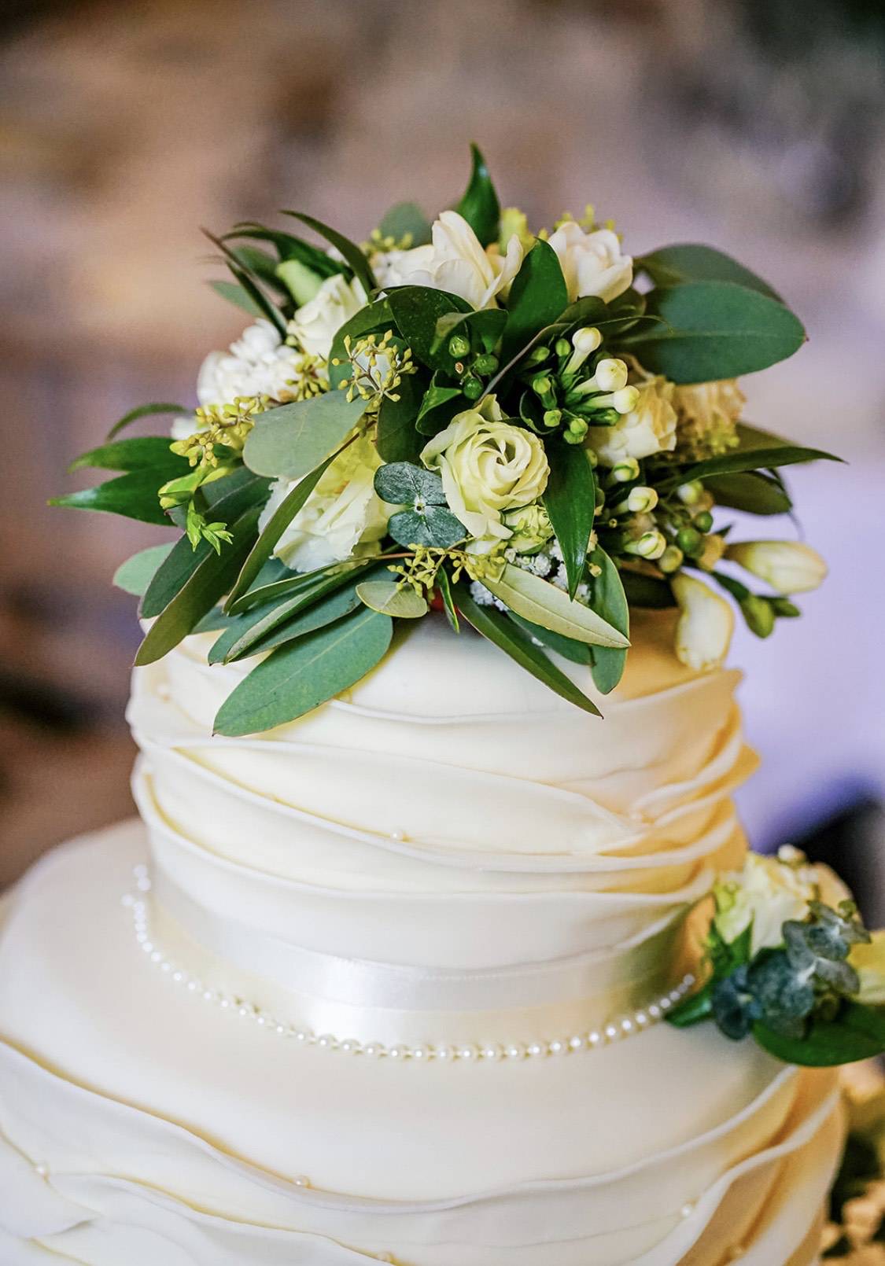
Range to the eucalyptus leaf at pixel [305, 674] (centimetres)?
~47.5 cm

Checking: how far is the green leaf at pixel [714, 332] from my camera right now (centimetres)?
~51.7 cm

Can I get the width of the white flower bud at pixel [780, 564] (centimetres)?
~1.6 cm

Ignore everything else; how wide is the green leaf at pixel [714, 332] (centimetres)?
~3.0 cm

quick check: the white flower bud at pixel [780, 564] or the floral arrangement on cake at pixel [461, 450] closer to cam?
the floral arrangement on cake

Measure the straight-line distance from the floral arrangement on cake at pixel [461, 450] to the eucalyptus leaf at pixel [305, 674]. Use centimetres.
~8.0 cm

